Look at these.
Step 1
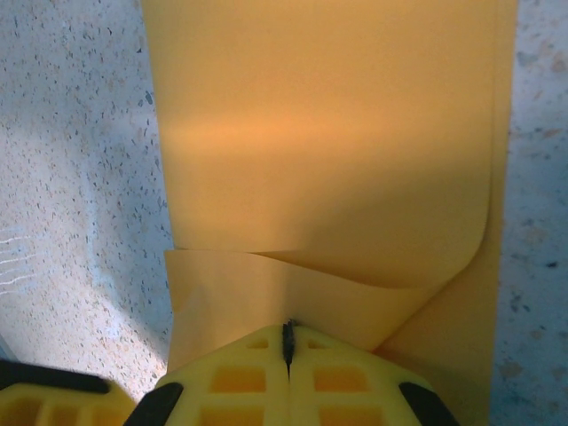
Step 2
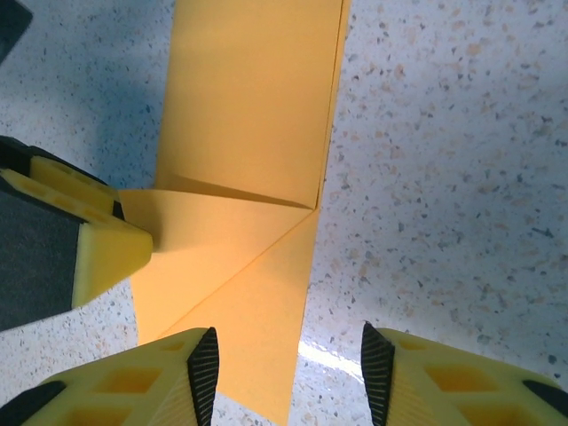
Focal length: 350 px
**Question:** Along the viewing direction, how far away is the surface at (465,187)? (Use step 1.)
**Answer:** about 6.1 cm

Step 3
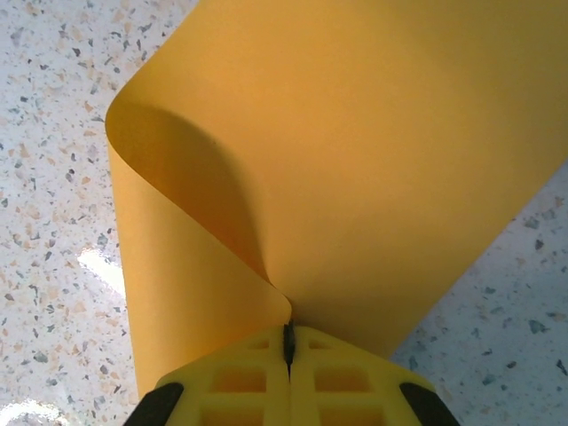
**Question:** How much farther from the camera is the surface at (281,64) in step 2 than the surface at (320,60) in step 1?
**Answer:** 7.7 cm

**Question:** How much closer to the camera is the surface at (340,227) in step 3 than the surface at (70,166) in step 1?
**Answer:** 8.3 cm

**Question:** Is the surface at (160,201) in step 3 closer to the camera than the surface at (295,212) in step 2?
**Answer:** yes

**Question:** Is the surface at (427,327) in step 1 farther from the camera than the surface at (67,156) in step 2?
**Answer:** no

